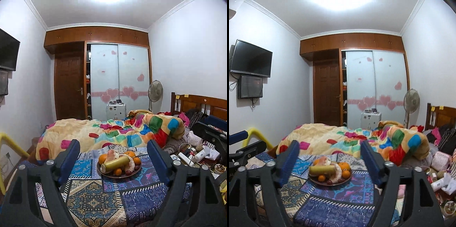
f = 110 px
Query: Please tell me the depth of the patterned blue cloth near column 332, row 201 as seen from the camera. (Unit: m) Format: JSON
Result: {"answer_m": 0.276}
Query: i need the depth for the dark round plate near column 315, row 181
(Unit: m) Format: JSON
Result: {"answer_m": 0.360}
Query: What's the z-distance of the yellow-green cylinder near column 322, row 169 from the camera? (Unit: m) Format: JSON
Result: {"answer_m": 0.378}
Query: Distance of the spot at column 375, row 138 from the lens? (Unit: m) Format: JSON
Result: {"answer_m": 1.140}
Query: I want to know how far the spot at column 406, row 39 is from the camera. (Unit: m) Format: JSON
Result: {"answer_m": 1.690}
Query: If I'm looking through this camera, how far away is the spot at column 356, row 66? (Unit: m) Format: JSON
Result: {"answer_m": 2.203}
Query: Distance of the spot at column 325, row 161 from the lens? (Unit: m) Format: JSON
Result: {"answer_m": 0.434}
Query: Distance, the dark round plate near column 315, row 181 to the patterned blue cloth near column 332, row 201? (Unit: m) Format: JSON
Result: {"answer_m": 0.118}
